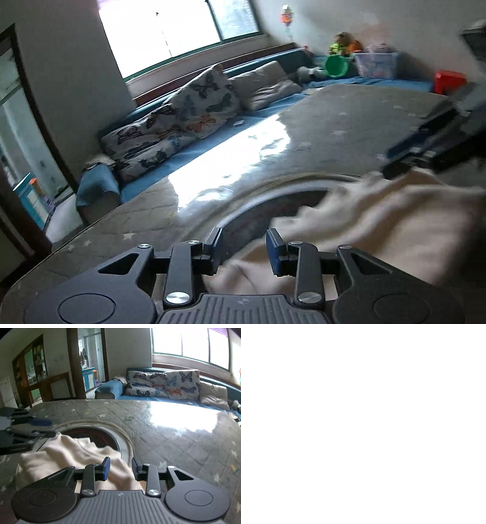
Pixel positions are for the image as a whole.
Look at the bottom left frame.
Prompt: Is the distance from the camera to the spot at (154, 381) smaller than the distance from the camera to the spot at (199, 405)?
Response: No.

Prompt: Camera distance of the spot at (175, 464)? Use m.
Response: Around 0.20 m.

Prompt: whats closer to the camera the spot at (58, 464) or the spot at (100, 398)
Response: The spot at (58, 464).

